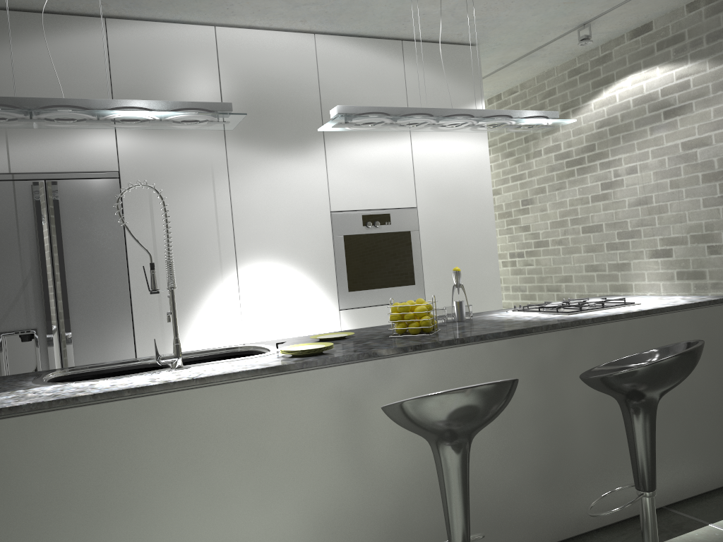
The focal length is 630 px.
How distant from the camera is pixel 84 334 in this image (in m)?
3.71

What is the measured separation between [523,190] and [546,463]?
4.03 metres

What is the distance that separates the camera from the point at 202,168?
4.07 meters

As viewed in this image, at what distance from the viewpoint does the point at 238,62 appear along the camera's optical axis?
4186mm

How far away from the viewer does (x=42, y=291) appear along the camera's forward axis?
11.8ft

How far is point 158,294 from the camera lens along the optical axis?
3.93 meters

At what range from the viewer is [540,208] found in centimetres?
612

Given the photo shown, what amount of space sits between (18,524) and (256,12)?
324 cm

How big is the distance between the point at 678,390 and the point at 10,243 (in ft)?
12.1

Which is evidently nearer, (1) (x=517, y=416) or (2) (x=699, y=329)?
(1) (x=517, y=416)

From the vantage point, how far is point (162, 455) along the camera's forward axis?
6.90 ft

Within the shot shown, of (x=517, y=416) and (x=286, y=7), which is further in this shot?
(x=286, y=7)

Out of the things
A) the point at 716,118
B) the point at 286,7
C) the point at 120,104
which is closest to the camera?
the point at 120,104

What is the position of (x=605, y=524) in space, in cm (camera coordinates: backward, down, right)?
(-289, 117, 112)

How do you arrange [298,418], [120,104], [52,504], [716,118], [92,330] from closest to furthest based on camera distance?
[52,504] < [298,418] < [120,104] < [92,330] < [716,118]

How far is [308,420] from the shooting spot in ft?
7.60

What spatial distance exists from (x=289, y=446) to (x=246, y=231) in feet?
7.07

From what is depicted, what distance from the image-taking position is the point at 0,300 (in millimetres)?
3540

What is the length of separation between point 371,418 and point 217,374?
0.63m

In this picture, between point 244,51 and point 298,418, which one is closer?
point 298,418

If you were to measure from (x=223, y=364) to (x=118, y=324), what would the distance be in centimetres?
165

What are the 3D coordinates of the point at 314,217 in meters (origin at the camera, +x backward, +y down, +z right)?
(-4.37, -0.37, -0.33)

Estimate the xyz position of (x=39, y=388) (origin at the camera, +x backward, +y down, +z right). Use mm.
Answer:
(-2235, 420, -1151)
